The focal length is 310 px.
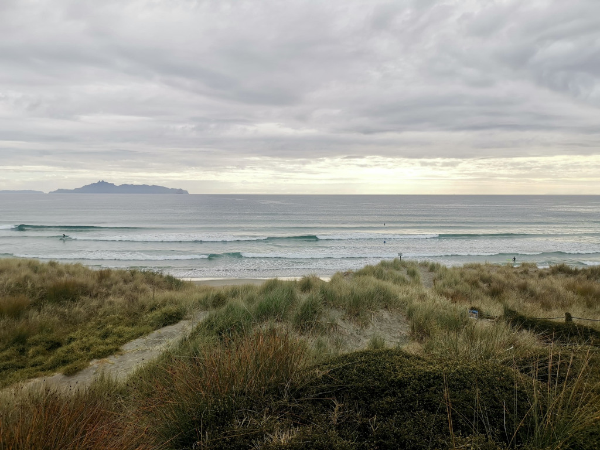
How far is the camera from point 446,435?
231 centimetres

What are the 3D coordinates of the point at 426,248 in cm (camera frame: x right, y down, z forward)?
(1244, 228, 3066)

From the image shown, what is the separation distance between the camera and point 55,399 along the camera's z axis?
281 cm

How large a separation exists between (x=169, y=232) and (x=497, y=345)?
38.7 m

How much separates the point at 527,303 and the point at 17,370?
40.9 ft

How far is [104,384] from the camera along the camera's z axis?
3.94 metres

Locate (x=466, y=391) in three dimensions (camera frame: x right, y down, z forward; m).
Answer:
(1.44, 1.44, 2.69)

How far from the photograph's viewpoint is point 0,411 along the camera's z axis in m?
2.54

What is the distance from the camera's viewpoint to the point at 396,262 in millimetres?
17922

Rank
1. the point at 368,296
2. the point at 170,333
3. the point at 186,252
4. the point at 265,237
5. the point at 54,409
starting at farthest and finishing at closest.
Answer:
the point at 265,237, the point at 186,252, the point at 368,296, the point at 170,333, the point at 54,409

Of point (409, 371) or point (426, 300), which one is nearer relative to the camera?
point (409, 371)

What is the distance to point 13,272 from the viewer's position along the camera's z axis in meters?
11.1

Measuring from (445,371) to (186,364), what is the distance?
2.93 meters

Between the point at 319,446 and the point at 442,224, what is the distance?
52509mm

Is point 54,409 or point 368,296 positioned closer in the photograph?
point 54,409

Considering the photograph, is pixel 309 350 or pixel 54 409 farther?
pixel 309 350

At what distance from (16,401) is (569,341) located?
742 cm

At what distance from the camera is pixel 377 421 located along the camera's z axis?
2.49 metres

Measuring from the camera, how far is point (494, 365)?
319 cm

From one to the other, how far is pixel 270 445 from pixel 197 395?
96cm

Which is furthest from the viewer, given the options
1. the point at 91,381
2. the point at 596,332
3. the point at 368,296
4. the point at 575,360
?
the point at 368,296

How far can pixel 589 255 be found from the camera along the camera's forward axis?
27.5m

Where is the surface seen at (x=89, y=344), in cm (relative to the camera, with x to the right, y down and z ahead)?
(-409, 232, 604)
